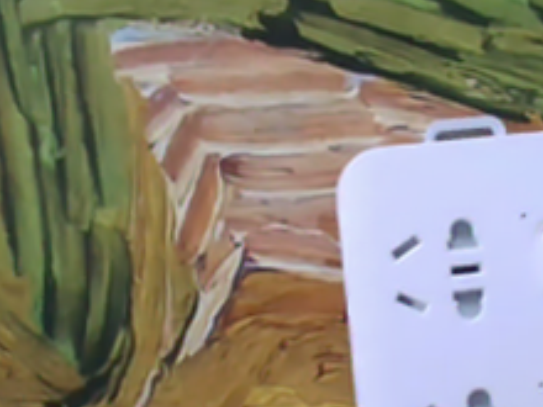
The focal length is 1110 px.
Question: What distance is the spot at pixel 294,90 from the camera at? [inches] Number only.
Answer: 11.8

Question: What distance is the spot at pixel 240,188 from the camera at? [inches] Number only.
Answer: 11.8

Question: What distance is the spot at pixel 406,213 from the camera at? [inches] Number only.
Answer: 10.5

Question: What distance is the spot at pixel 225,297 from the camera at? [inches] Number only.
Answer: 11.7

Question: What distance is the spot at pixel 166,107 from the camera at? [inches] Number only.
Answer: 11.9

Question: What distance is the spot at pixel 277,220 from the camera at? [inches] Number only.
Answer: 11.7

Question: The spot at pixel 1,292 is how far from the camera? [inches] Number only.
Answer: 11.9

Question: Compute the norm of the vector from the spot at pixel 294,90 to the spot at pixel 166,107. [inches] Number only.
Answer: 1.3

